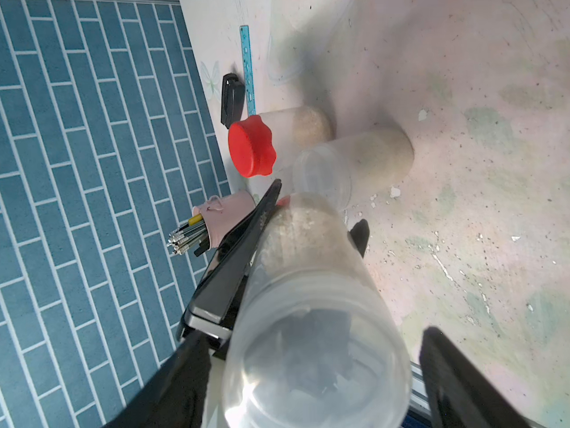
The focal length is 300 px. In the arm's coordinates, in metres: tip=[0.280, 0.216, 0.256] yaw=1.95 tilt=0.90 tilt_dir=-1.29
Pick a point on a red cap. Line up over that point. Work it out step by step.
Red cap: at (250, 135)
Going straight down, the gripper lands at: (308, 342)
Offset right in the image ≈ -0.254 m
Offset up in the image ≈ -0.015 m (as if seen from straight overhead; perspective puts the point's pixel above the landing spot)
Image right, in the arm's axes = (cos(yaw), sin(yaw)) = (cos(1.95), sin(1.95)) = (-0.370, 0.929)
Image up, in the arm's axes = (-sin(yaw), cos(yaw)) = (-0.929, -0.370)
Move = offset right · image right + offset up · image up = -0.254 · (-0.370, 0.929) + (-0.015) · (-0.929, -0.370) = (0.108, -0.230) m
Goal = tip + move = (0.280, 0.216) + (0.108, -0.230) = (0.388, -0.014) m
Length of the move = √(0.108² + (-0.230)²) = 0.254 m
Lined up to begin with (within 0.02 m)? 0.254 ≥ 0.02, so no
